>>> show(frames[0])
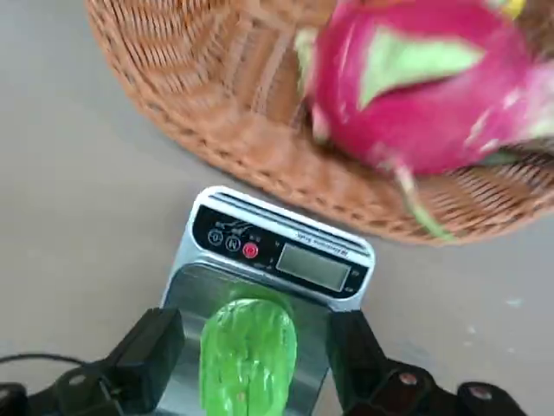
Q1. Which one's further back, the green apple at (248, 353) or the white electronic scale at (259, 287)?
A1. The white electronic scale

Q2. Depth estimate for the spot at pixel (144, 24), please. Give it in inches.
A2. 8.8 in

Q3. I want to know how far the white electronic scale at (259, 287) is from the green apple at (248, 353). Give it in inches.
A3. 2.8 in

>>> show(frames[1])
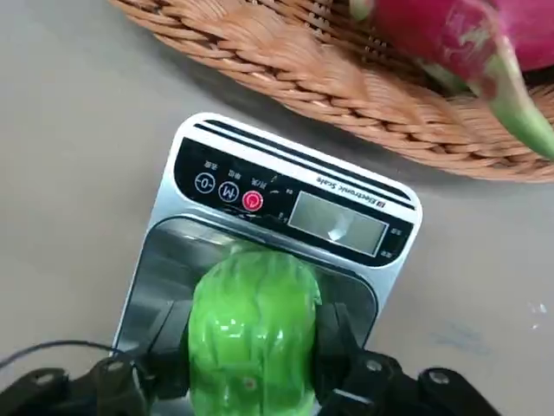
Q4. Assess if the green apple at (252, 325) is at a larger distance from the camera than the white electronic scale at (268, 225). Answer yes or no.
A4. No

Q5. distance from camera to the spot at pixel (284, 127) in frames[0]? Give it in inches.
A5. 10.0 in

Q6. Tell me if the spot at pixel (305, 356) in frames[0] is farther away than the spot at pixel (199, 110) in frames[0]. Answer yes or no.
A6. Yes

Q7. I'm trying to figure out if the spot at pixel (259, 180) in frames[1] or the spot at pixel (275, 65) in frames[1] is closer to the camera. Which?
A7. The spot at pixel (275, 65) in frames[1]

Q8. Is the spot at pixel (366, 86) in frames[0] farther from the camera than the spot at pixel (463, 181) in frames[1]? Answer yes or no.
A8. No

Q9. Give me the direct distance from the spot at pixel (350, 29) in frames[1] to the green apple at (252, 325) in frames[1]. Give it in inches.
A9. 6.3 in

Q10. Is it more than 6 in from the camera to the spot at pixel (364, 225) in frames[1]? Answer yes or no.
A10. Yes

